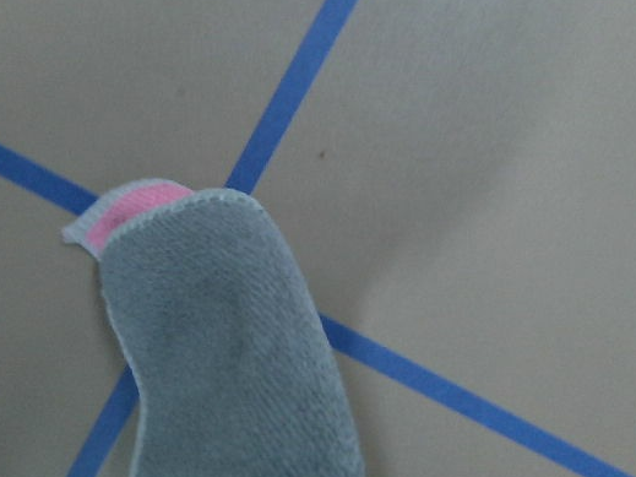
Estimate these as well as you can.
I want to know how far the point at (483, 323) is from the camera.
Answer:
23.8 centimeters
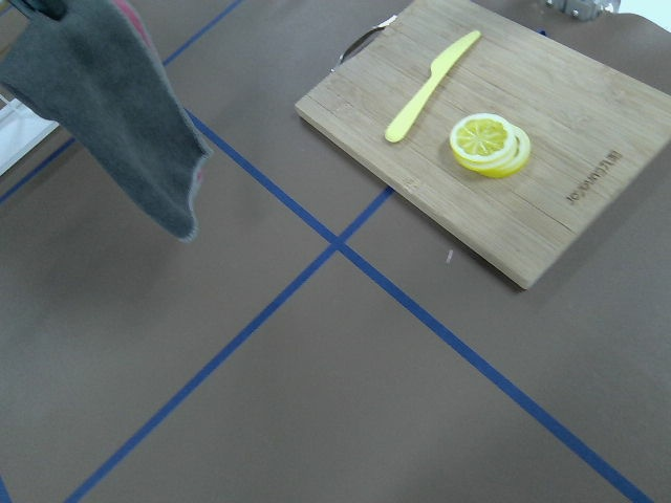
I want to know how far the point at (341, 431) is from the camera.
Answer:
41.1 centimeters
